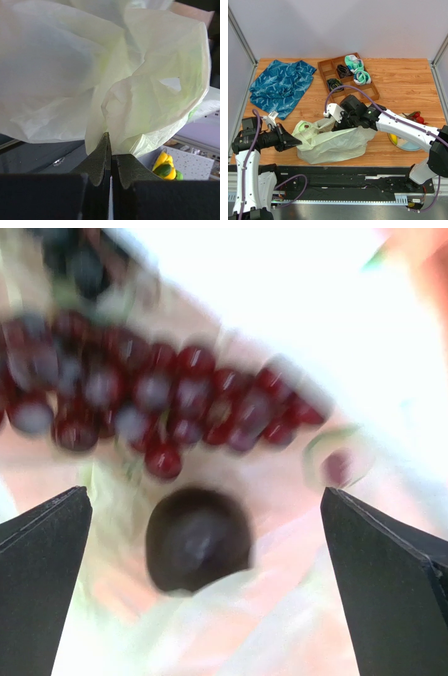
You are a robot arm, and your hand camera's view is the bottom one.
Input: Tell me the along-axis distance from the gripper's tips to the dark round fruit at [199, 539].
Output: 2.0 cm
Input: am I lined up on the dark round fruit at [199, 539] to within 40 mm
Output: no
